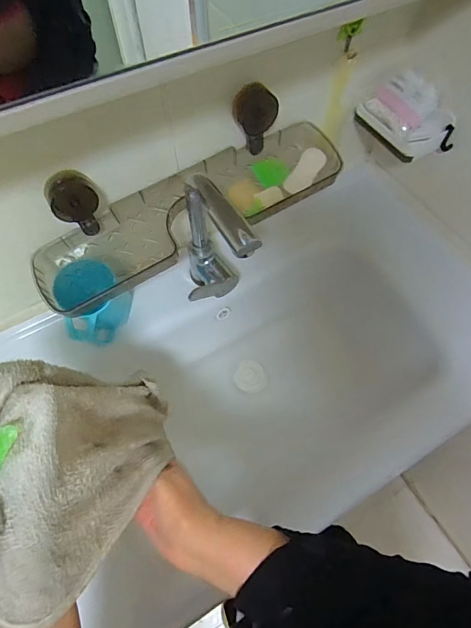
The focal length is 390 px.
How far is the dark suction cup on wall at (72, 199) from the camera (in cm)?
48.8
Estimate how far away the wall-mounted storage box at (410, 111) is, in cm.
59.2
